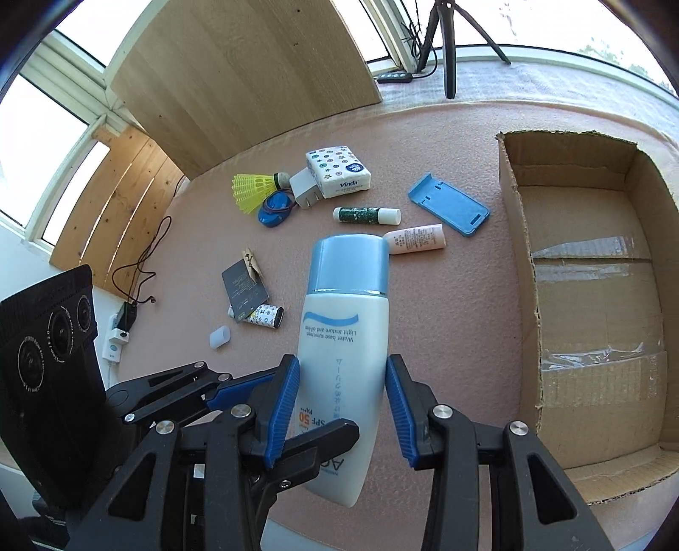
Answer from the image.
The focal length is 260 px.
With fake shallow focus locked on the nearest part of the scene, which of the dotted tissue pack or the blue round lid would look softer?
the dotted tissue pack
With two side-by-side cameras at this spot, which would have the bigger pixel offset between views: the dotted tissue pack or the white AQUA tube?
the white AQUA tube
